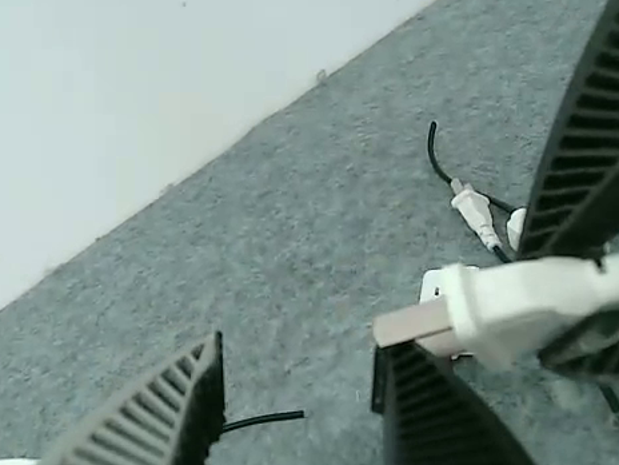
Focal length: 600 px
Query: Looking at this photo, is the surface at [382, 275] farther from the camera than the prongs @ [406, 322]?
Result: Yes.
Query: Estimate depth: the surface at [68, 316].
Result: 43.2 centimetres.
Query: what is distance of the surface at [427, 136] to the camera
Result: 46.8 centimetres.
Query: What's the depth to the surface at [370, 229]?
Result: 40.4 centimetres.
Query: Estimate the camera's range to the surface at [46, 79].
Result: 43.9 centimetres.
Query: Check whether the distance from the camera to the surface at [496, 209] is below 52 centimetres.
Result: Yes.
